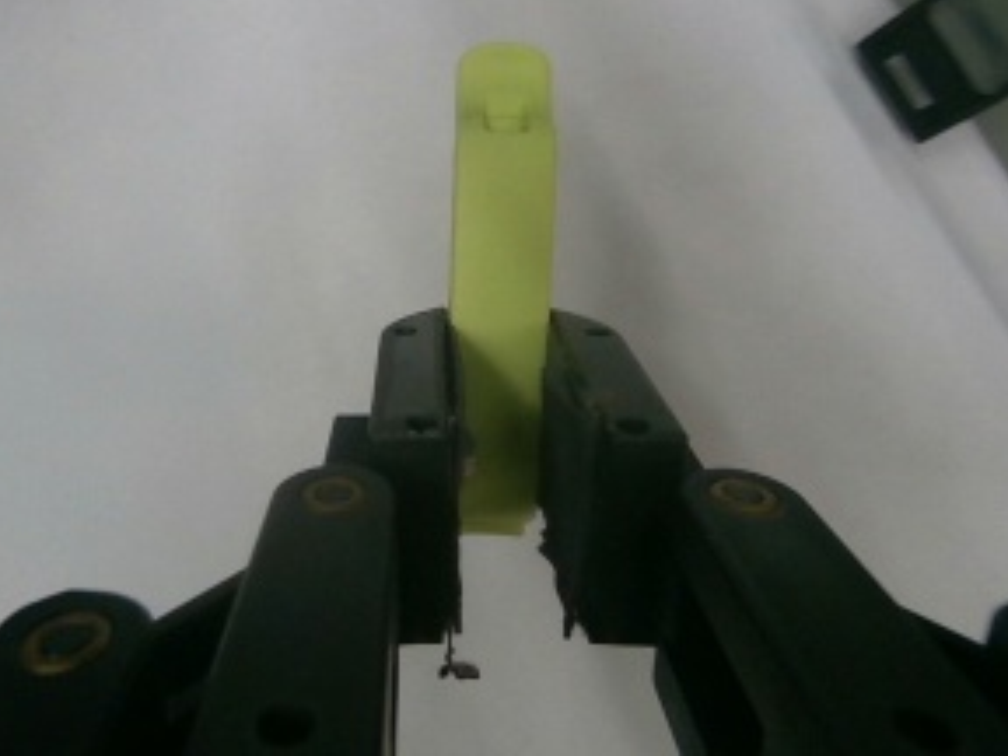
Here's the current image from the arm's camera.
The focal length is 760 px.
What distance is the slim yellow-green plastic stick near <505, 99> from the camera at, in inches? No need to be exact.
3

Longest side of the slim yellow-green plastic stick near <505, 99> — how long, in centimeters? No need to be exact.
6

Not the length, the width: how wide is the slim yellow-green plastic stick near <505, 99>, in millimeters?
10

